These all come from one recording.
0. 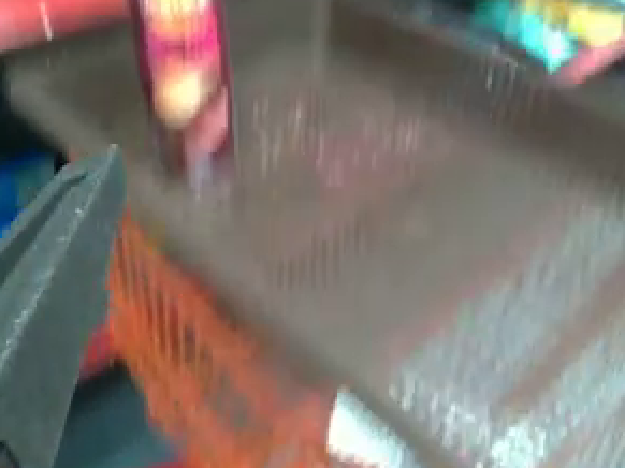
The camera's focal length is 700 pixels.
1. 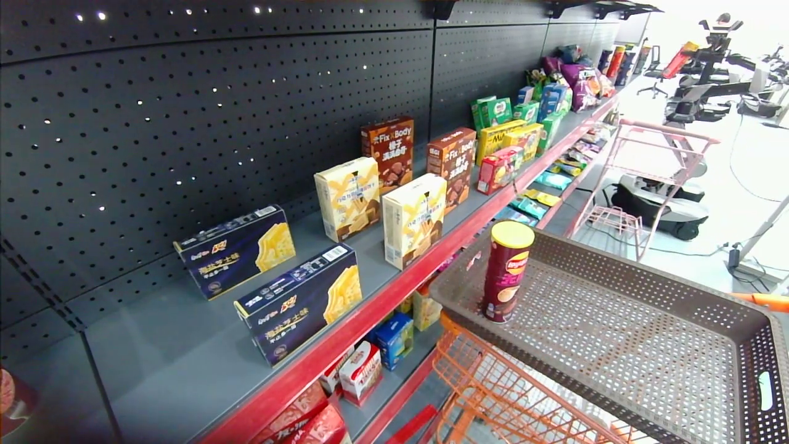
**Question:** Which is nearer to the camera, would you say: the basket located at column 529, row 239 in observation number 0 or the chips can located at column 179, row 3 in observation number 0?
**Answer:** the chips can

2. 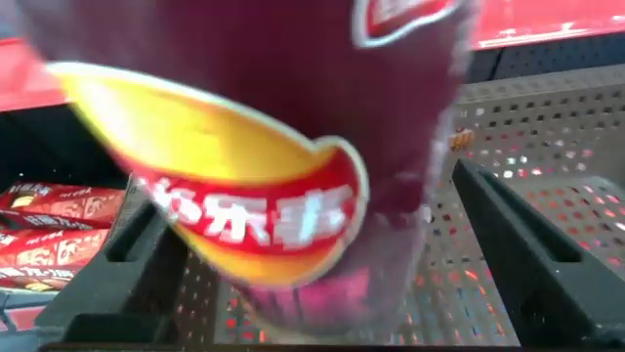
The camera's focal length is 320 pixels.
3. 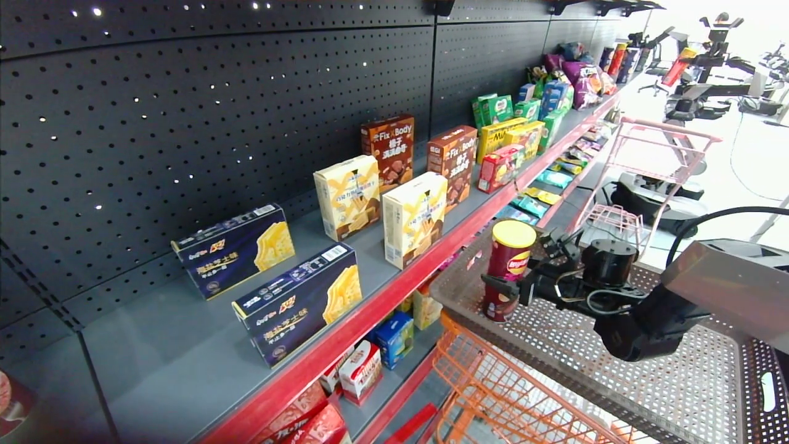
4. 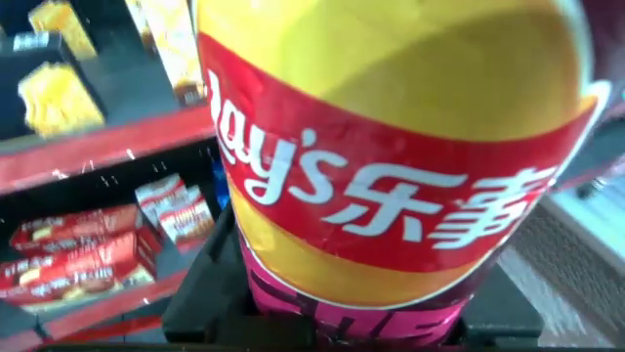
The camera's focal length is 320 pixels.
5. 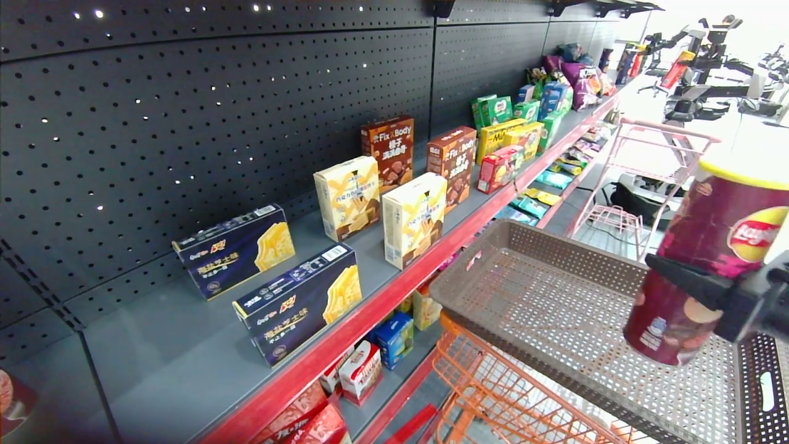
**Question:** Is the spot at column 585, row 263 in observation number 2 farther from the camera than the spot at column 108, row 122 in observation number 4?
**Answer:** nope

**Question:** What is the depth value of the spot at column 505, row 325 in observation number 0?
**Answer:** roughly 48.9 cm

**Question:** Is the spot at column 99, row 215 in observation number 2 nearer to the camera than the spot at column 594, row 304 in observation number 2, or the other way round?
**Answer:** the spot at column 594, row 304 in observation number 2

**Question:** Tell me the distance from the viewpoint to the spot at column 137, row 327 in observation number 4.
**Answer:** roughly 96.3 cm

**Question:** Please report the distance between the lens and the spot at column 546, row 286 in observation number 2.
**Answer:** roughly 7.4 cm

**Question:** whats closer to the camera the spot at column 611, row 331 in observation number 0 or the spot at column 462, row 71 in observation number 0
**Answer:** the spot at column 611, row 331 in observation number 0

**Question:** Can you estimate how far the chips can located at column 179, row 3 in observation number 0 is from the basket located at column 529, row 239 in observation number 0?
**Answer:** roughly 31.3 cm

